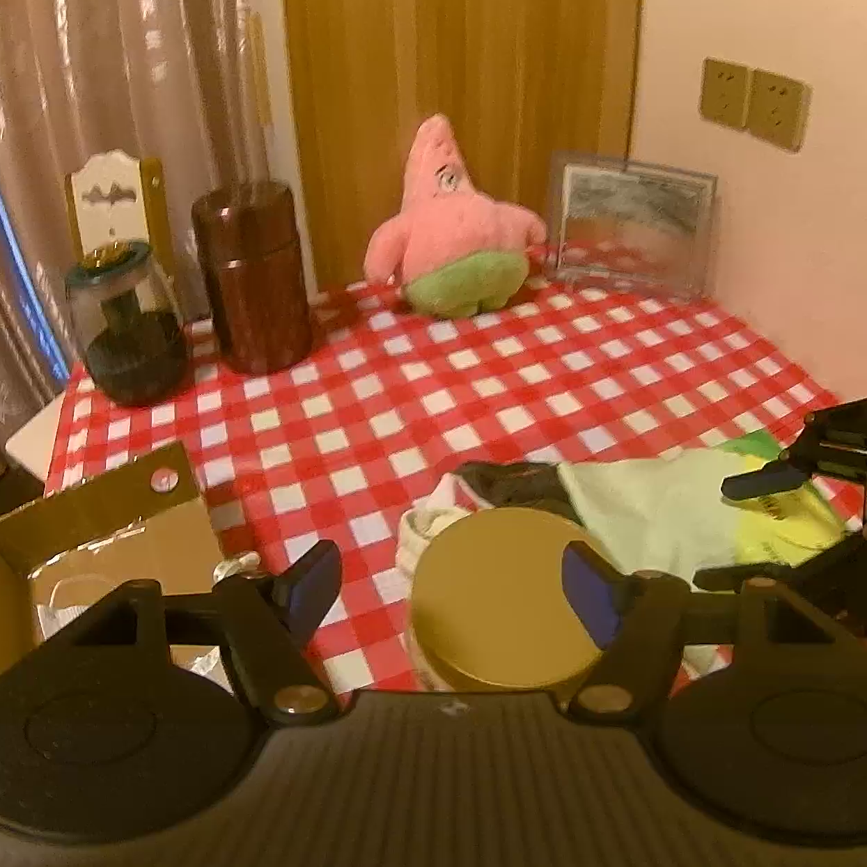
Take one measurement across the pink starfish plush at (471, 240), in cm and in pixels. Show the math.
Actual span ≈ 18.0 cm
Endpoints: (402, 196), (528, 277)
Span in pixels = sqrt((528 - 402)^2 + (277 - 196)^2) = 150 px
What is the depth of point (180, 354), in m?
0.515
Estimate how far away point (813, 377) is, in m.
0.529
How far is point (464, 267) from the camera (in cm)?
55.5
